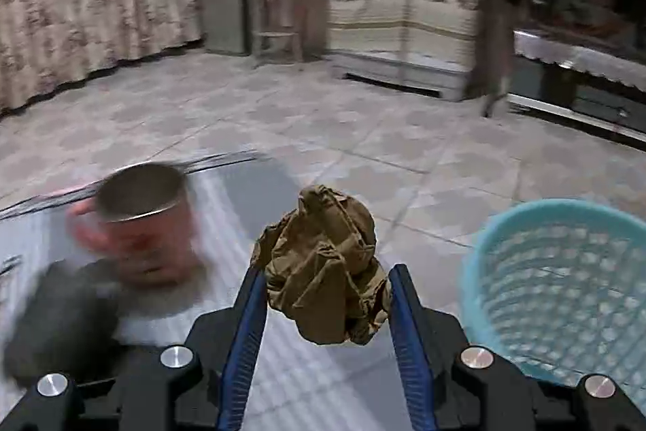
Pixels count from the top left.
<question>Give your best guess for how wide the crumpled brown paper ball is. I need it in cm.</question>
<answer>4.2</answer>
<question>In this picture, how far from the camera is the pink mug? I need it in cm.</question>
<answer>24.2</answer>
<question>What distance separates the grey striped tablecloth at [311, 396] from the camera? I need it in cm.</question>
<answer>21.2</answer>
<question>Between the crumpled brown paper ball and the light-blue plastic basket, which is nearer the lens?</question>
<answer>crumpled brown paper ball</answer>
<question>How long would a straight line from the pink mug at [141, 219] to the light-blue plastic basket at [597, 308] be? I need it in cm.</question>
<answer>43.2</answer>
